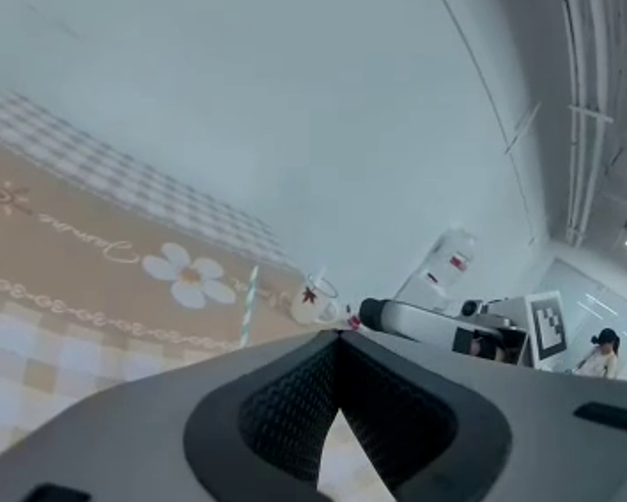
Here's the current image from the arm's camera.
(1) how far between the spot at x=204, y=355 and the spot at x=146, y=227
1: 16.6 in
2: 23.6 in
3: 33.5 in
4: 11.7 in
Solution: 4
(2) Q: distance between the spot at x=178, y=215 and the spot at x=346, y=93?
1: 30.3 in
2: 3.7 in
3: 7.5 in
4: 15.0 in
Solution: 1
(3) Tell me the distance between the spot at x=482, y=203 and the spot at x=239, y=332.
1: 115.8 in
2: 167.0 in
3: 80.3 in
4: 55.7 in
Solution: 3
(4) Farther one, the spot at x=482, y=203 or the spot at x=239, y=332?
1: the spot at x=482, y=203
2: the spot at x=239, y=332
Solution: 1
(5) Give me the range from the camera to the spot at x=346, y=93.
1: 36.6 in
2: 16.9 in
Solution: 1
